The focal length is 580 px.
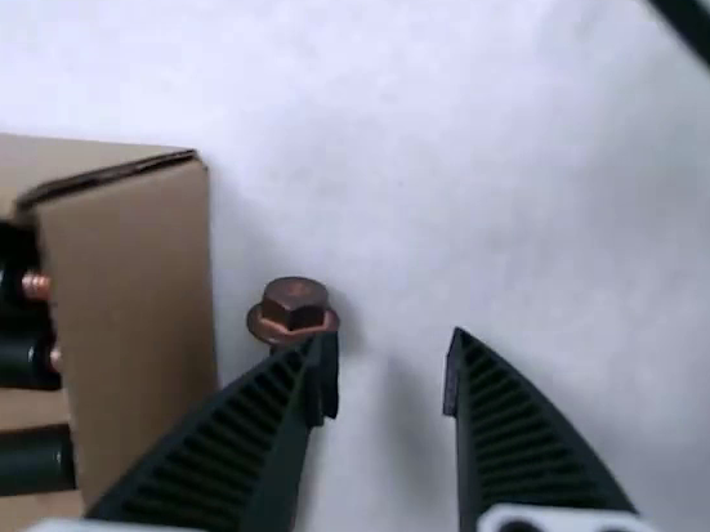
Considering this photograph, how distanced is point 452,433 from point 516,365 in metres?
0.024

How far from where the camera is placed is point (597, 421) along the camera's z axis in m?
0.135

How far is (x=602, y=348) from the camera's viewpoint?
0.427 ft

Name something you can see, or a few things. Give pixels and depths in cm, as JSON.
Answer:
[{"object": "cardboard box", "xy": [123, 258], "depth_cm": 11.0}]

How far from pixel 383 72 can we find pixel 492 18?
0.024 meters

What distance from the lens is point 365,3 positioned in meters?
0.121

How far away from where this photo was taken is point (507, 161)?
0.124 metres

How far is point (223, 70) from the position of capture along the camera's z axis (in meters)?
0.132

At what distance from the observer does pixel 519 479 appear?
0.288 ft

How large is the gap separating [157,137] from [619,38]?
10.3 centimetres

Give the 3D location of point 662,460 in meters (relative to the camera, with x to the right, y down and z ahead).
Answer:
(0.072, 0.045, 0.134)

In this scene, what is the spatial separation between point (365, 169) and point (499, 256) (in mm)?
36

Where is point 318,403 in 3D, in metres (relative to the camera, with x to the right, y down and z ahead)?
(-0.007, 0.028, 0.117)

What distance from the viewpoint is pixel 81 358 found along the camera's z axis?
0.334ft

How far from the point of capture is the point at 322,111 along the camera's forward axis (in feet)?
0.424

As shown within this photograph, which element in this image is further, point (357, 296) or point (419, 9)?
point (357, 296)

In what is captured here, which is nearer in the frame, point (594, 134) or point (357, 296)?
point (594, 134)
